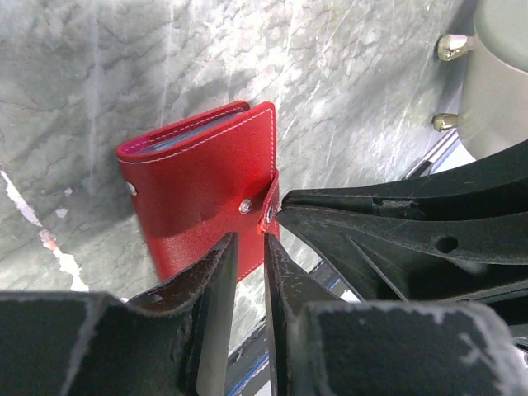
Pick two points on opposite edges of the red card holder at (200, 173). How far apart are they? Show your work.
Physical size ~ 7.5 cm
Edge pixels: (140, 224), (277, 177)
Size in pixels = sqrt((277 - 140)**2 + (224 - 177)**2) = 145 px
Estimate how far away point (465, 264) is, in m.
0.134
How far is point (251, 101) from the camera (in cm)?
17.5
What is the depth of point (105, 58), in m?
0.114
